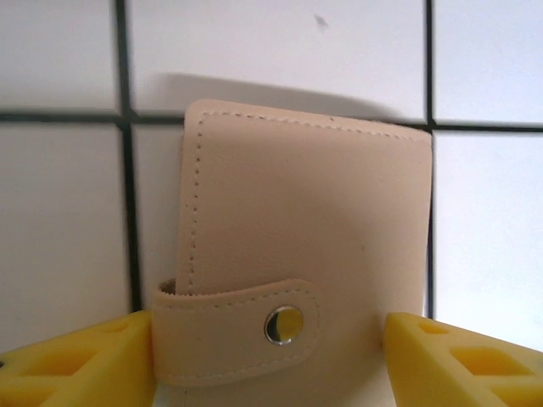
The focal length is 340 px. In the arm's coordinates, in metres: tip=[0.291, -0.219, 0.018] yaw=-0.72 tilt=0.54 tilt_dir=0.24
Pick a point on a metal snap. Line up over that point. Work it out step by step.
Metal snap: pixel (283, 325)
Spot straight below the gripper: (274, 327)
Offset right in the image ≈ -0.002 m
Offset up in the image ≈ 0.005 m
Image right, in the arm's axes = (cos(yaw), sin(yaw)) = (cos(-0.72), sin(-0.72)) = (0.752, -0.659)
Image up, in the arm's axes = (-sin(yaw), cos(yaw)) = (0.659, 0.752)
Move = offset right × image right + offset up × image up = -0.002 × (0.752, -0.659) + 0.005 × (0.659, 0.752) = (0.002, 0.005) m
New position = tip + move = (0.291, -0.219) + (0.002, 0.005) = (0.293, -0.214) m
Length of the move = √(0.002² + 0.005²) = 0.005 m
Already lined up (within 0.02 m)? 0.005 < 0.02, so yes
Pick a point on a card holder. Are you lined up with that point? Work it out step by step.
Card holder: pixel (305, 220)
Spot straight below the gripper: (274, 327)
Offset right in the image ≈ 0.005 m
Offset up in the image ≈ 0.031 m
Image right, in the arm's axes = (cos(yaw), sin(yaw)) = (cos(-0.72), sin(-0.72)) = (0.752, -0.659)
Image up, in the arm's axes = (-sin(yaw), cos(yaw)) = (0.659, 0.752)
Move = offset right × image right + offset up × image up = 0.005 × (0.752, -0.659) + 0.031 × (0.659, 0.752) = (0.024, 0.020) m
New position = tip + move = (0.291, -0.219) + (0.024, 0.020) = (0.315, -0.199) m
Length of the move = √(0.024² + 0.020²) = 0.031 m
Lined up (within 0.02 m)? 0.031 ≥ 0.02, so no
